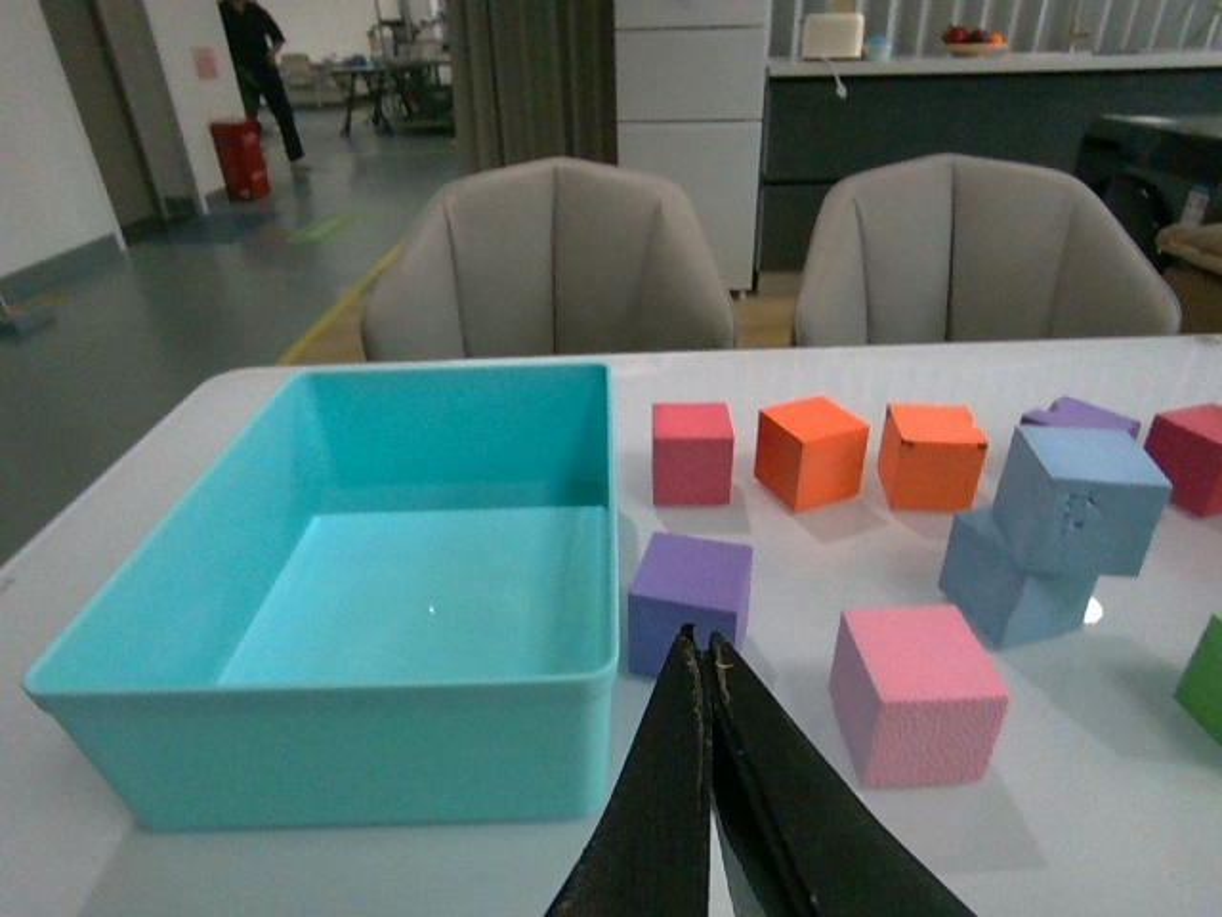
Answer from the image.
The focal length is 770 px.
1. Ignore everything else; how wide is the block near [919, 692] (m)?
0.081 m
2. Please estimate how far the block near [919, 692] lies from the turquoise bin near [363, 631]. I need it in m.
0.318 m
3. What's the depth to the block near [919, 692] (m)?
0.330 m
